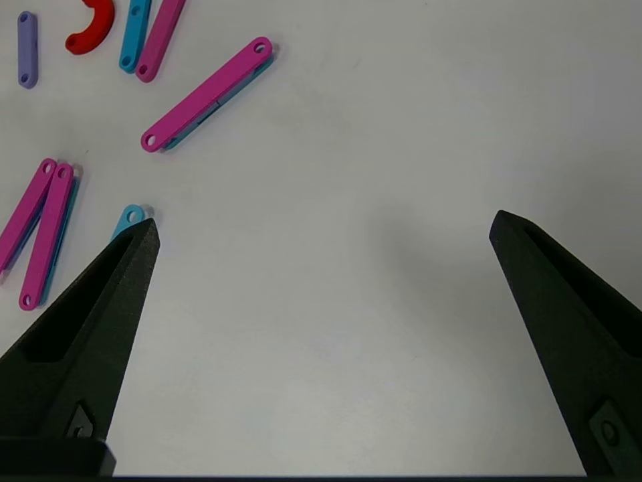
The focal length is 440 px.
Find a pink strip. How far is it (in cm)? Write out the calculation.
Position in the image: (248, 59)
Opposite edges: (143, 148), (270, 42)
Size in pixels = √((270 - 143)² + (148 - 42)²) = 165 px
Physical size ≈ 13.0 cm
Distance = focal length · physical size / size in pixels = 440 · 13.0 / 165 = 34.7 cm
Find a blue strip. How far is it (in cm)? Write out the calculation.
Position in the image: (224, 99)
Opposite edges: (163, 151), (274, 57)
Size in pixels = √((274 - 163)² + (151 - 57)²) = 145 px
Physical size ≈ 11.7 cm
Distance = focal length · physical size / size in pixels = 440 · 11.7 / 145 = 35.5 cm
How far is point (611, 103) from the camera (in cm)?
25.7
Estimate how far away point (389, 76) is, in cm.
30.7
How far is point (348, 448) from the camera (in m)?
0.267
